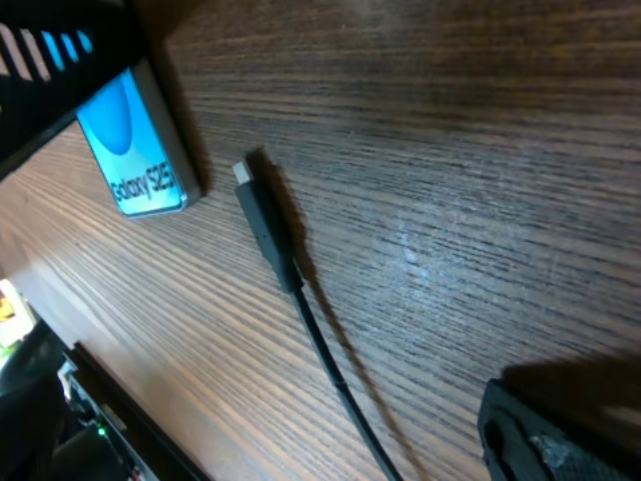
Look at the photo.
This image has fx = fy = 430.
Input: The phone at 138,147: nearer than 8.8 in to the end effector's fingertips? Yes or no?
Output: yes
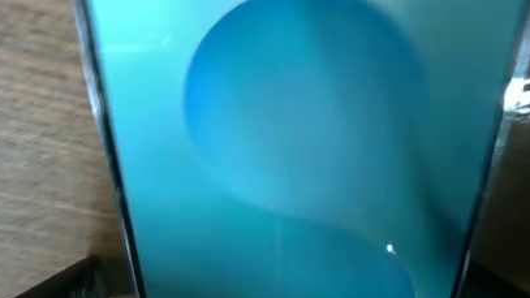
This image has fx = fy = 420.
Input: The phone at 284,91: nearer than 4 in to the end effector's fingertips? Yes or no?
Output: yes
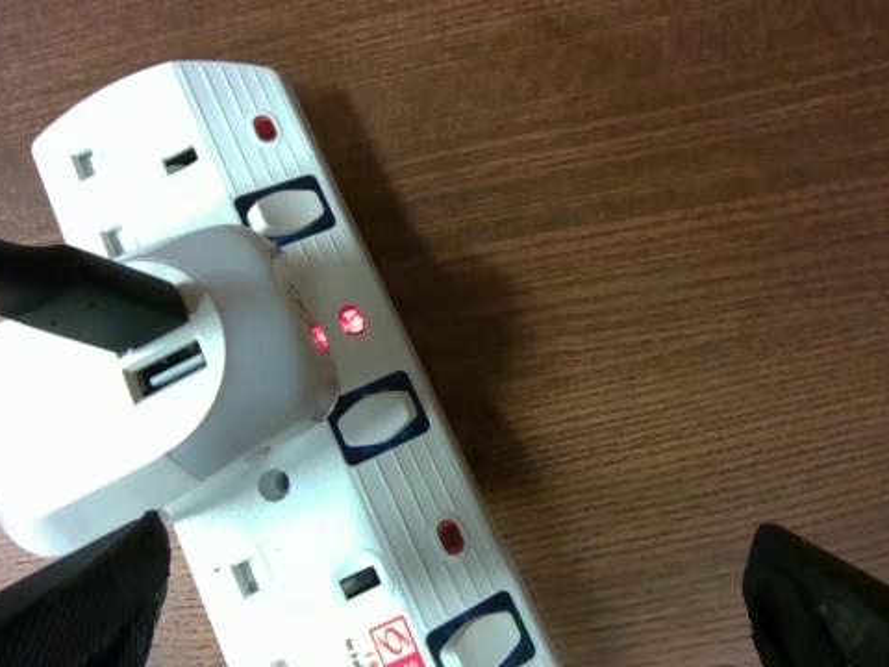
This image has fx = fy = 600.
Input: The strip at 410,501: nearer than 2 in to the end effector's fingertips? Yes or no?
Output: yes
